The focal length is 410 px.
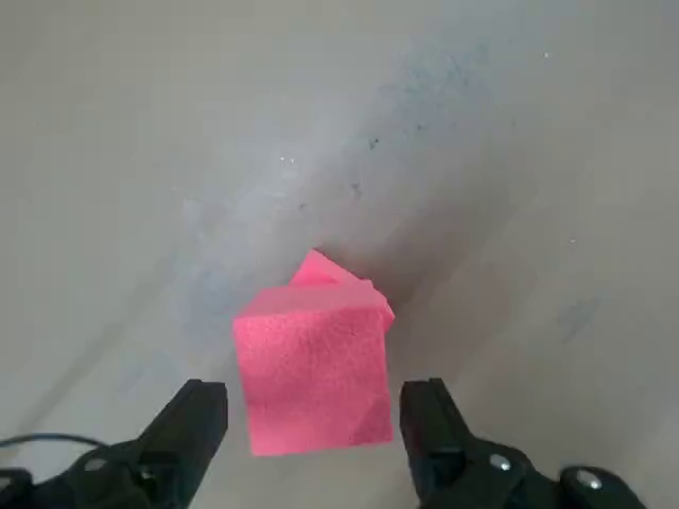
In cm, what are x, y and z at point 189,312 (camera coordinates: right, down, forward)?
(-10.5, 3.7, 28.1)

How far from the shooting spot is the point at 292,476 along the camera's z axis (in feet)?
0.969

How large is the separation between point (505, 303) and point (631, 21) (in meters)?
0.205

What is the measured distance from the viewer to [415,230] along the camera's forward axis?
0.280 m

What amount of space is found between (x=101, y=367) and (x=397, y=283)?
0.213 metres

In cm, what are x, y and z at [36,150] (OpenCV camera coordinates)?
(-20.1, -7.1, 26.6)

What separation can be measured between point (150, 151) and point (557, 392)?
0.330m

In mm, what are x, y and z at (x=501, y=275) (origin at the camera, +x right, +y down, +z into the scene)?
(110, 11, 285)

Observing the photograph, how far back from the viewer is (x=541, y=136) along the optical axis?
27.6cm

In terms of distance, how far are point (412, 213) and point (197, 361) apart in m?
0.180

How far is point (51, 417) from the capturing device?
11.23 inches

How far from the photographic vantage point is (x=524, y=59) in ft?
0.888

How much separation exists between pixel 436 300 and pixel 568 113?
15.4 centimetres

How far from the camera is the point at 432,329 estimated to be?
0.288 m

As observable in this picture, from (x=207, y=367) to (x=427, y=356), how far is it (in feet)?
0.505

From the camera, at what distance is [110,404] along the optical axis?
11.25 inches

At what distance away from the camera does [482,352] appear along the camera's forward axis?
0.953 feet

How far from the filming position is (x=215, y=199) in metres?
0.274
